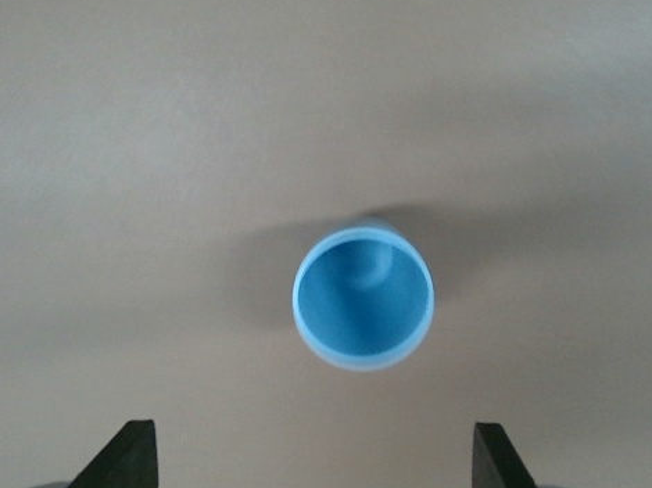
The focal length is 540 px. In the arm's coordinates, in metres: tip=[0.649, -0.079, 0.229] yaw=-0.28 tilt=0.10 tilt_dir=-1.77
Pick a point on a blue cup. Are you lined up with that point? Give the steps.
Blue cup: pixel (364, 286)
Going straight down, the gripper lands at: (330, 281)
Error right in the picture ≈ 0.024 m
Error up in the picture ≈ -0.007 m
Picture right, in the arm's axes = (cos(yaw), sin(yaw)) = (cos(-0.28), sin(-0.28)) = (0.961, -0.276)
Picture up, in the arm's axes = (-sin(yaw), cos(yaw)) = (0.276, 0.961)
Move = error right × picture right + error up × picture up = 0.024 × (0.961, -0.276) + (-0.007) × (0.276, 0.961) = (0.021, -0.013) m
Target = tip + move = (0.649, -0.079) + (0.021, -0.013) = (0.670, -0.092) m
Distance to move = √(0.021² + (-0.013)²) = 0.025 m
Lined up (within 0.02 m)? 0.025 ≥ 0.02, so no
